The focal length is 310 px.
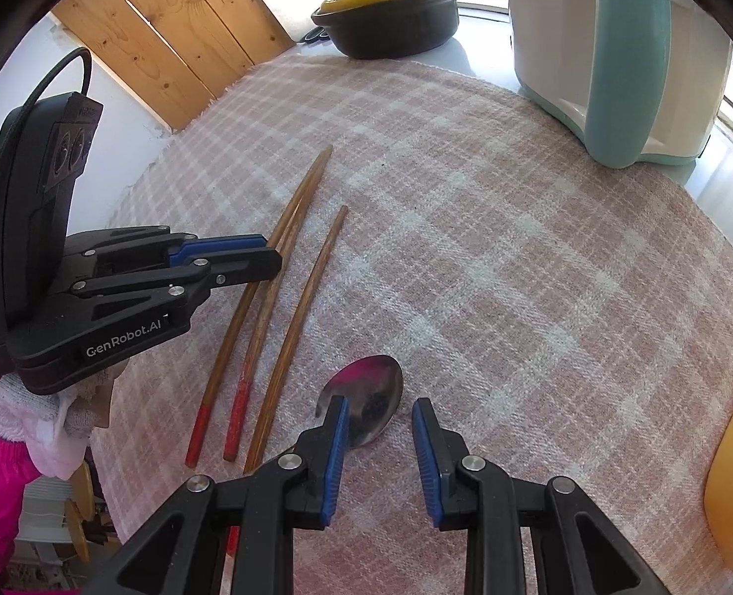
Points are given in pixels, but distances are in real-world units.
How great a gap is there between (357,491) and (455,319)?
0.295 ft

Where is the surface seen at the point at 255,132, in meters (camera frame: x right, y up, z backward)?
(-0.115, 0.174, -0.270)

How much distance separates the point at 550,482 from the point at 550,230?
0.386 feet

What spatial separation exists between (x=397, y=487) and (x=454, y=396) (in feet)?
0.15

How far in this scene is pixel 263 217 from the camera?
20.5cm

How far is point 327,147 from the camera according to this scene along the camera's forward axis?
0.693 feet

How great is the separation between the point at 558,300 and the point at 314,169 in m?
0.18

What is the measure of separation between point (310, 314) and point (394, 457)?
0.08 metres

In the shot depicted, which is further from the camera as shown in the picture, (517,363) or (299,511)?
(517,363)

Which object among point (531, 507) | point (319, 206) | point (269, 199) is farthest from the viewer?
point (269, 199)

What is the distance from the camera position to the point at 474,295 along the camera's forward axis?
0.436 ft

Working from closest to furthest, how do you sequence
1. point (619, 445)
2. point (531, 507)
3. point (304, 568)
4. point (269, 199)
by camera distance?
point (531, 507) < point (619, 445) < point (304, 568) < point (269, 199)

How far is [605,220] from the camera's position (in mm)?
121

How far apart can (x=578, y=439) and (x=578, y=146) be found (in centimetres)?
17.0

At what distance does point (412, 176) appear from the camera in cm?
17.2

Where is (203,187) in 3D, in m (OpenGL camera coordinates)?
(-0.164, 0.114, -0.264)

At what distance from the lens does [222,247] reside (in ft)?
0.50

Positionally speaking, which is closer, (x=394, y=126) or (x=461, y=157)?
(x=461, y=157)

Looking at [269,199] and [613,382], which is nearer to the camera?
[613,382]

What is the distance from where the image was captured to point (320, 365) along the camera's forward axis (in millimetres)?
146

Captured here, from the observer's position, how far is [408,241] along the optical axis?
155 mm

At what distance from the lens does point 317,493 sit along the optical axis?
0.07 m

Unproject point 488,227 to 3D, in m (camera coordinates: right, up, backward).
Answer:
(0.061, 0.036, -0.143)
